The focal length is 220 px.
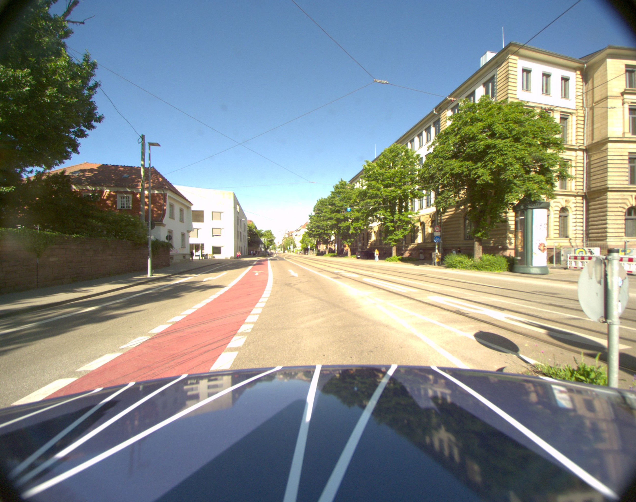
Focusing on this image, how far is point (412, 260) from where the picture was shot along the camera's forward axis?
92.3 feet

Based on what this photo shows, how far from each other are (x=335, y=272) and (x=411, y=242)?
22645 millimetres

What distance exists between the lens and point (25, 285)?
30.0 feet

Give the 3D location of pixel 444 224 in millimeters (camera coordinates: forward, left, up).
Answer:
(27122, -15255, 3508)

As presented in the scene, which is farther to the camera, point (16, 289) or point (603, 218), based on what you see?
point (603, 218)

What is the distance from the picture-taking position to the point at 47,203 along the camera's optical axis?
12.3m

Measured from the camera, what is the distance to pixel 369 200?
2575cm

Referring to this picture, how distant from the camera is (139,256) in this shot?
17.2 m

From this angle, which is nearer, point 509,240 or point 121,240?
point 121,240

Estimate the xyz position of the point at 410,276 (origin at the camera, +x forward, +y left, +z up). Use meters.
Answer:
(13.82, -5.65, -1.40)

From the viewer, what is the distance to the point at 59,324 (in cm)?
586

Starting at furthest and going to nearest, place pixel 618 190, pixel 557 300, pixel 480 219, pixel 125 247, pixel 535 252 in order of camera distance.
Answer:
pixel 618 190 > pixel 480 219 > pixel 125 247 > pixel 535 252 > pixel 557 300

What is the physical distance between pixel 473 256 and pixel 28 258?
26.7 metres

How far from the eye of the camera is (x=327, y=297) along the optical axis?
8.01m

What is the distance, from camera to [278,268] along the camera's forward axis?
21.5 meters

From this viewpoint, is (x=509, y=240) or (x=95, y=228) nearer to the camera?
(x=95, y=228)

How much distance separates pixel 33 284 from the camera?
942 cm

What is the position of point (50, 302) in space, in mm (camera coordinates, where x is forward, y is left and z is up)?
(7949, 9560, -1742)

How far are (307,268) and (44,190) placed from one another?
17.3 metres

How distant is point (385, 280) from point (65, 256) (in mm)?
16094

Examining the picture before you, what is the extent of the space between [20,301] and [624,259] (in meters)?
28.3

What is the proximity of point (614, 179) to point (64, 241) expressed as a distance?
40667 millimetres

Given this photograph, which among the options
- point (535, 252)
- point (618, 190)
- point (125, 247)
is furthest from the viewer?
point (618, 190)
